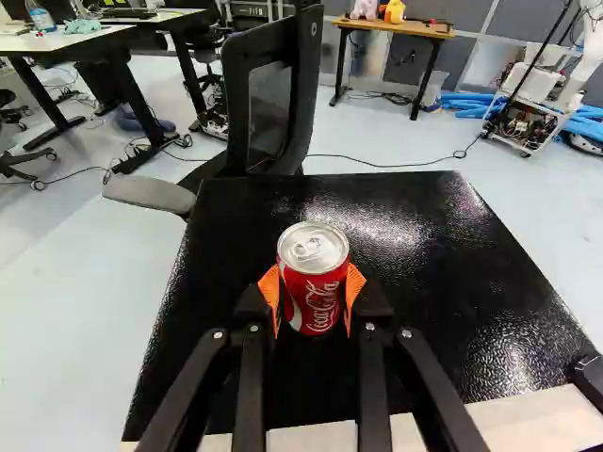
The distance from the camera to the surface at (x=102, y=164) is 1.70 m.
The segment joining the red can at (x=317, y=293) and the surface at (x=520, y=206) has a length of 2.07 m.
The depth of the surface at (x=382, y=17) is 2.05 m.
